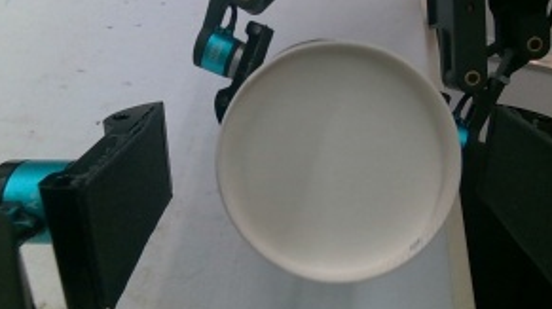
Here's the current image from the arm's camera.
Looking through the camera, the white paper cup is about 10cm away.
The white paper cup is roughly 6cm across.
